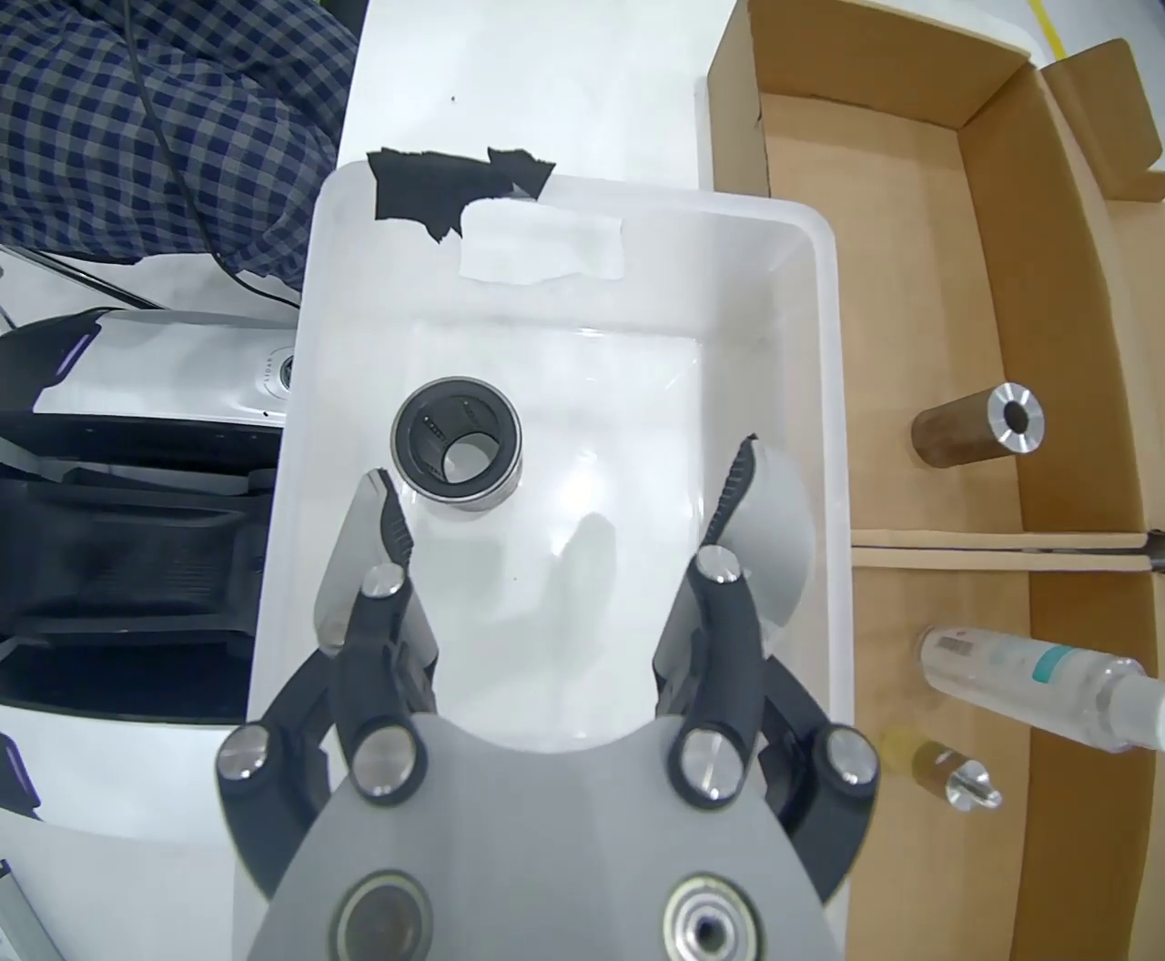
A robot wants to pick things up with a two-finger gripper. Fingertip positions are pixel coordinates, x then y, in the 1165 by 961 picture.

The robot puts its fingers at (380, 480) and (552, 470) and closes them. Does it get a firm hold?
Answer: No

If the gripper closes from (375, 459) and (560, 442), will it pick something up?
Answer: No

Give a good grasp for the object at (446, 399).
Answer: [[468, 543], [471, 363]]

